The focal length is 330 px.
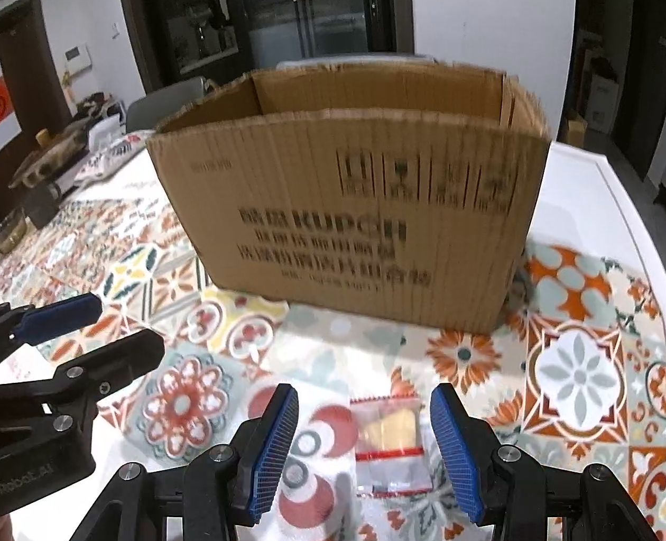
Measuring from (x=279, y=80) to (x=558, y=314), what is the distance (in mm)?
313

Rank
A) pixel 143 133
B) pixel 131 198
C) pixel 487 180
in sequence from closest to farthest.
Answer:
pixel 487 180 < pixel 131 198 < pixel 143 133

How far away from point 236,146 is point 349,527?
8.51 inches

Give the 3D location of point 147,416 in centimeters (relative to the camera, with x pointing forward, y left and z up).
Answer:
(20.5, 14.8, -10.8)

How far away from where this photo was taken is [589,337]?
0.629 feet

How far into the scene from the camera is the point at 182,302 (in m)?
0.284

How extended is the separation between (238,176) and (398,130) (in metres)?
0.094

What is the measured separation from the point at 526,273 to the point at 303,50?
1.491 m

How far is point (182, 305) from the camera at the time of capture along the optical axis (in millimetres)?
281

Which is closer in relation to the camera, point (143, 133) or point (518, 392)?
point (518, 392)

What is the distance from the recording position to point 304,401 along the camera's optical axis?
20.1 cm

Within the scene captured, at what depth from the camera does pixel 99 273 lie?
352mm

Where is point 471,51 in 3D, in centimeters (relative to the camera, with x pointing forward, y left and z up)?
(93.1, -47.9, 83.2)

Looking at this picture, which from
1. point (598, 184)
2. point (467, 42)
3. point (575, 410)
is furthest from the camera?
point (467, 42)

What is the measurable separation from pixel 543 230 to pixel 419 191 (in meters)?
0.220

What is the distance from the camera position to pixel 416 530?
0.132 metres

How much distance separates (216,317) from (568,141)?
139.1 cm

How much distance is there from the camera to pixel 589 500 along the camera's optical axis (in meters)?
0.045

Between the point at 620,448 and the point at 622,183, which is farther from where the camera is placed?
the point at 622,183

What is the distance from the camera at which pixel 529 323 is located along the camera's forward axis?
21.2cm

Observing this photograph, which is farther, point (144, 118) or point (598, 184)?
point (144, 118)

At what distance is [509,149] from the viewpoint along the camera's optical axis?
4.42 inches

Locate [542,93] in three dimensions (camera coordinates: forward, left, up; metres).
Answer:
(0.914, -0.761, 0.700)
